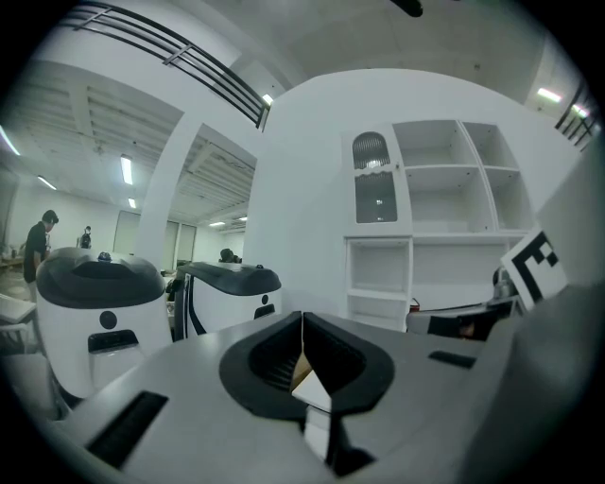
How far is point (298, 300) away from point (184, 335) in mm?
792

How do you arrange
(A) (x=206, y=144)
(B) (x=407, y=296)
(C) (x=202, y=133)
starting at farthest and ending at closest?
(A) (x=206, y=144) > (C) (x=202, y=133) > (B) (x=407, y=296)

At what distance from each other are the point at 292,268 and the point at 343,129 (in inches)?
49.90

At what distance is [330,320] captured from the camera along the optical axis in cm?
9.0

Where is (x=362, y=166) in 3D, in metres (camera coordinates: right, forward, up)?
(0.313, 0.655, 0.384)

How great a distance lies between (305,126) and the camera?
130.4cm

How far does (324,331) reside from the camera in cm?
7.9

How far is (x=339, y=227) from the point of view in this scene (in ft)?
3.121

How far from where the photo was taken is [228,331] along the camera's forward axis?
70 millimetres

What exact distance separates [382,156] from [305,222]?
2.277ft

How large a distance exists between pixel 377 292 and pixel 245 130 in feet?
7.077

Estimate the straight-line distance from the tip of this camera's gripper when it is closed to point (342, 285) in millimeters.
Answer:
583

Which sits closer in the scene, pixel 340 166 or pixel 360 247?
pixel 360 247

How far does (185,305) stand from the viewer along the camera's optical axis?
625mm

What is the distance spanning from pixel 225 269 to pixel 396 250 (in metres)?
0.940

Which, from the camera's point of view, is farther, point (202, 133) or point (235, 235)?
point (235, 235)

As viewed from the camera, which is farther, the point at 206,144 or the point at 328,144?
the point at 206,144

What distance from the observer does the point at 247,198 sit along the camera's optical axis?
3.413 m

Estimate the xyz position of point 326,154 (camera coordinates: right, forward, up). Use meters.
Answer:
(0.211, 1.092, 0.735)

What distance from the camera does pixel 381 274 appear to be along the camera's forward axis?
75.5 centimetres

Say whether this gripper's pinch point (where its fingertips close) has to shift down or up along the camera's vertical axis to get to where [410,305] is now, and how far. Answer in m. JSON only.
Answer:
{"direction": "down", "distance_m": 0.216}

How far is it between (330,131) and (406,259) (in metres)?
1.232

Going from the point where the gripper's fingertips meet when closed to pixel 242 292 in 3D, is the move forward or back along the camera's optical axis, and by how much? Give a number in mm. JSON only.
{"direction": "forward", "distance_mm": 519}

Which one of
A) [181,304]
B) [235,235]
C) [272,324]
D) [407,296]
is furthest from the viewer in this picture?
[235,235]

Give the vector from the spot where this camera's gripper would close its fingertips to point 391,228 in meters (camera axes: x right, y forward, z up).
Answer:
(0.375, 0.438, 0.109)

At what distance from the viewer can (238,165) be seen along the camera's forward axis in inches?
84.05

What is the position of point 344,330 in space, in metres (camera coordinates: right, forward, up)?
(0.026, 0.075, -0.053)
